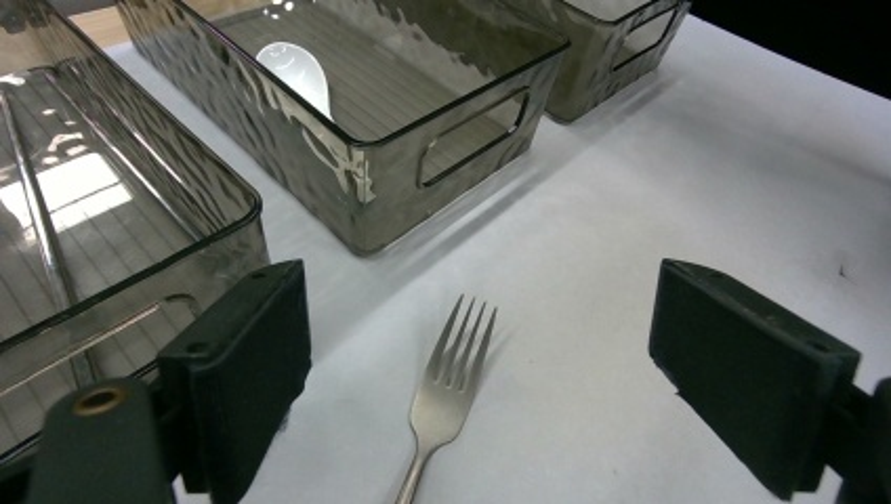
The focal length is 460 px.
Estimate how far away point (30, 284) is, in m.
0.203
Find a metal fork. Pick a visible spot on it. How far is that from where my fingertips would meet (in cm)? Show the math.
Where the fingertips would meet: at (486, 278), depth ~ 11.2 cm
Metal fork: at (452, 368), depth ~ 20.6 cm
Ahead = object depth - fingertip depth = 20.6 - 11.2 = 9.4 cm
Right of the fingertips ~ -0.6 cm
Down from the fingertips ~ 4.7 cm
Distance = sqrt(ahead**2 + right**2 + down**2) = sqrt(9.4**2 + (-0.6)**2 + 4.7**2) = 10.5 cm
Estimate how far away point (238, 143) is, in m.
0.274
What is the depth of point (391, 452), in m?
0.182
